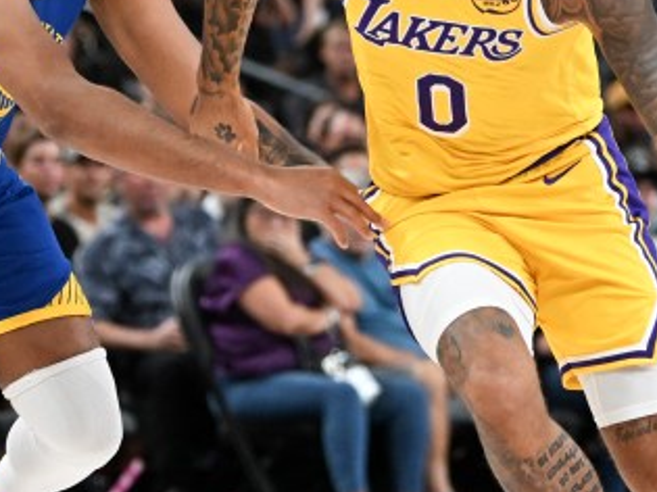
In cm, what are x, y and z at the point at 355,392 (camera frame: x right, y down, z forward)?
(12, 64, 1295)

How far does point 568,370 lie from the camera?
679 centimetres

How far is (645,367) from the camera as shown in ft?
21.9

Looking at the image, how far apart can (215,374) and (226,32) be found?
6147 millimetres

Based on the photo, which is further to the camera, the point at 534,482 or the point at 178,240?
the point at 178,240

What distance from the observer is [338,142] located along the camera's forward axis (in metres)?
13.8

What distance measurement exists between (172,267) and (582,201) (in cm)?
690

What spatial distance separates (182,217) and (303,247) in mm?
591

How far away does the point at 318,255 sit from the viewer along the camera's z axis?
45.2ft

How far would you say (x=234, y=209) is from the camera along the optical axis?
13375mm

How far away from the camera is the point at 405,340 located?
1384cm

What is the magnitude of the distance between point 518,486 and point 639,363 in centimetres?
42

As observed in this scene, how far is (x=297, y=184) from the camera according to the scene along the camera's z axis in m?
5.98

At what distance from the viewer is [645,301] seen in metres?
6.74

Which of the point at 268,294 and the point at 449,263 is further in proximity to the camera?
the point at 268,294

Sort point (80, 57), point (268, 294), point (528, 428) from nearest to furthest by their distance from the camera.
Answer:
1. point (528, 428)
2. point (268, 294)
3. point (80, 57)

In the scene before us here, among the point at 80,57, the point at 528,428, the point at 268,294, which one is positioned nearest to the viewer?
the point at 528,428

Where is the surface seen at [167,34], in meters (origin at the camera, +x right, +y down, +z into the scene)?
(-0.38, -0.50, 6.93)

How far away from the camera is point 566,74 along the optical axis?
22.3ft

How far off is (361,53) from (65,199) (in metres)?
7.28

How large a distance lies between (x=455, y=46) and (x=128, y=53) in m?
0.82

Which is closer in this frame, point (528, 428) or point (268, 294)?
point (528, 428)

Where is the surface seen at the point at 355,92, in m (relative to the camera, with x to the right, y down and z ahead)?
(0.14, -0.82, 15.72)
